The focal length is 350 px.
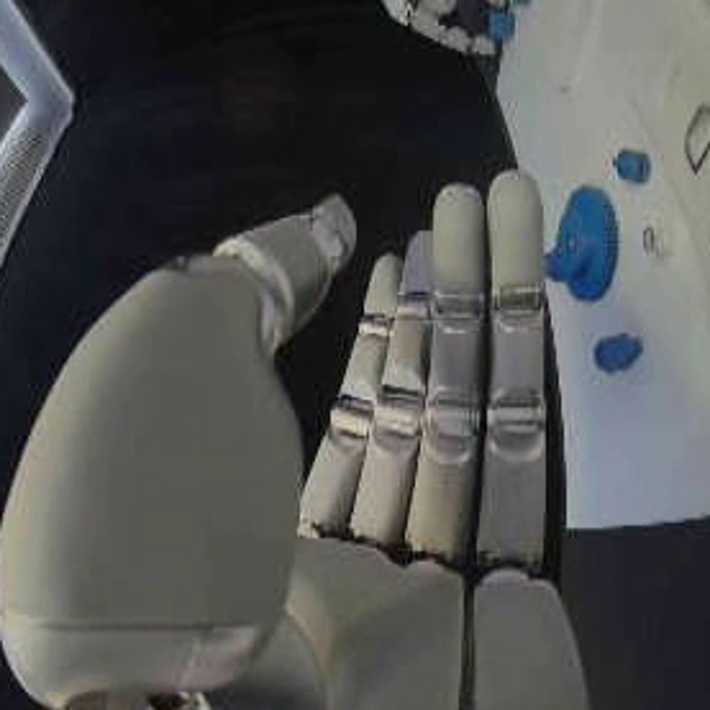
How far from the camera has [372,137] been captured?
795mm

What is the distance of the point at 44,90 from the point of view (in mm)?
1035

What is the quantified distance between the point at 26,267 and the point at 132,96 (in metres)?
0.699

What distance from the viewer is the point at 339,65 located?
89.0 centimetres

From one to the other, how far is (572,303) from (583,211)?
0.212ft

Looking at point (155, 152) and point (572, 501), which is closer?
point (572, 501)

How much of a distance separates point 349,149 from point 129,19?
1.158 meters

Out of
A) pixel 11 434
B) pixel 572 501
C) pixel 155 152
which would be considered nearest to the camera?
pixel 572 501

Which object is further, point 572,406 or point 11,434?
point 11,434

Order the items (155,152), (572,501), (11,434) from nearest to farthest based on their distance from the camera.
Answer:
(572,501)
(11,434)
(155,152)

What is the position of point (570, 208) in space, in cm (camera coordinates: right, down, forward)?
(15.4, -7.7, 21.5)

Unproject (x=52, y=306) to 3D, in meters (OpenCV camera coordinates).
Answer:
(-0.901, -0.110, 0.775)

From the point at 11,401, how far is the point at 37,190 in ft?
2.688

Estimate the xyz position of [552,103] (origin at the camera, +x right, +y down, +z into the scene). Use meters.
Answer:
(0.173, -0.161, 0.242)

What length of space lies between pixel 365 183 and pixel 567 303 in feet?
1.949

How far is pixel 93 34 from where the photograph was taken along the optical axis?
983mm

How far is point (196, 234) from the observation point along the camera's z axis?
77.5cm

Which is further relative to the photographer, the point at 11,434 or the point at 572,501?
the point at 11,434

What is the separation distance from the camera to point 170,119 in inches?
36.88

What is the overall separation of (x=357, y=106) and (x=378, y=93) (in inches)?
2.62

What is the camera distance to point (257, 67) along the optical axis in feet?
3.089

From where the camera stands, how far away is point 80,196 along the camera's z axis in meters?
0.908

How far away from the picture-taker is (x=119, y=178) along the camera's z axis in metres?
0.896
